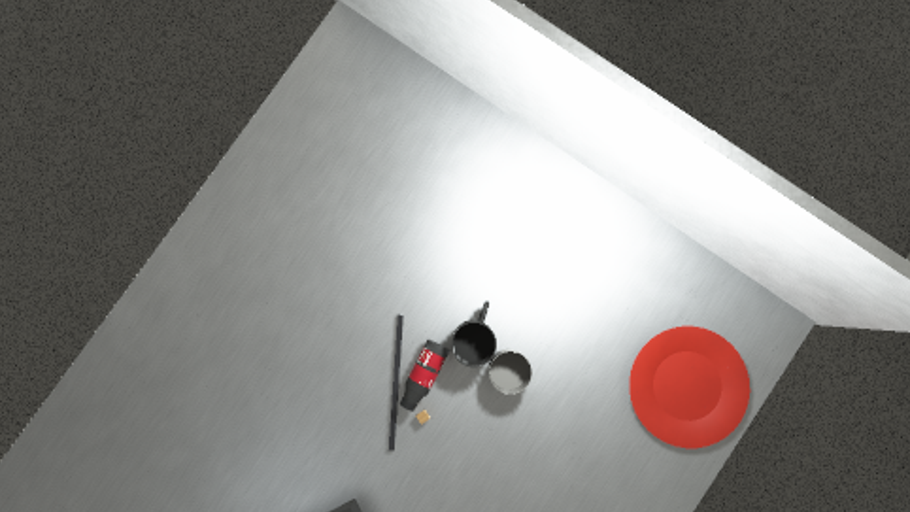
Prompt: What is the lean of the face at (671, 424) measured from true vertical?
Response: 77°.

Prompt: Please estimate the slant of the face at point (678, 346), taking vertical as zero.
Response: 77°.

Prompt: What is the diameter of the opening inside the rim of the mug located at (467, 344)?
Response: 3in.

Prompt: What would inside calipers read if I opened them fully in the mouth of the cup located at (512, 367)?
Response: 3in.

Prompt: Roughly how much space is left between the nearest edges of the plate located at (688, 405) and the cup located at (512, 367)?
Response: 7in.

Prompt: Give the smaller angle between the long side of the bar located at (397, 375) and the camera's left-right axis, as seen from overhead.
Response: 86°.

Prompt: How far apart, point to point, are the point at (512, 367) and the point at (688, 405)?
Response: 13in.

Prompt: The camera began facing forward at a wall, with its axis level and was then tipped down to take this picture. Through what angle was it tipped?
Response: 86°.

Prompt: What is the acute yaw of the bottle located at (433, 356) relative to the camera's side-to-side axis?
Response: 63°.

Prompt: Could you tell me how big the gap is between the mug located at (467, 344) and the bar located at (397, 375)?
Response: 4in.

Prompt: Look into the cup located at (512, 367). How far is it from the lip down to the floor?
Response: 2in.

